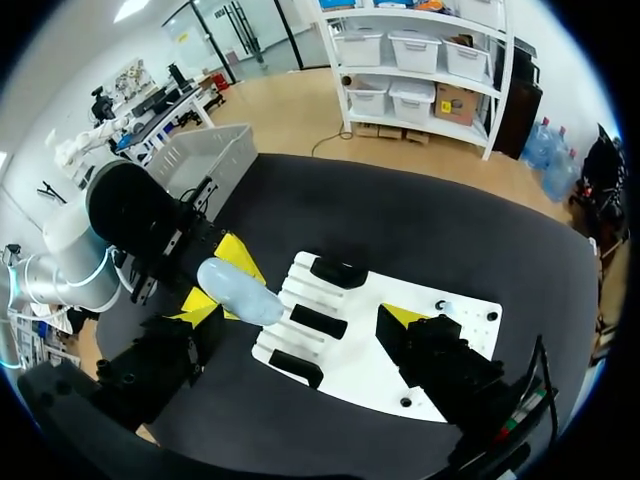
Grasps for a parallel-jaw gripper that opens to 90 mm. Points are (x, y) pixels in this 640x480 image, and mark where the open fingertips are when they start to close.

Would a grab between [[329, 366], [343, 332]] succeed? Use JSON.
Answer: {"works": false, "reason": "finger_hits_object"}

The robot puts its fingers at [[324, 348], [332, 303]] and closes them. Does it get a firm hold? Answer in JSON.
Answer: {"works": true}

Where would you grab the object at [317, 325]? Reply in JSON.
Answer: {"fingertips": [[314, 339], [327, 306]]}

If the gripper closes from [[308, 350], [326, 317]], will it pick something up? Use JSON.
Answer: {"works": false, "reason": "misses"}

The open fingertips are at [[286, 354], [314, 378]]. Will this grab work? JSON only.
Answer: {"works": false, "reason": "too_narrow"}

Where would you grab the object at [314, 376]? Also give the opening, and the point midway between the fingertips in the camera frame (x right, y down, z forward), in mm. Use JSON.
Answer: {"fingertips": [[293, 381], [307, 350]], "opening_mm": 43, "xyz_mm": [-8, 151, 206]}

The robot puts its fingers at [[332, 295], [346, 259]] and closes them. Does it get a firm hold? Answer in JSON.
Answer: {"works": true}

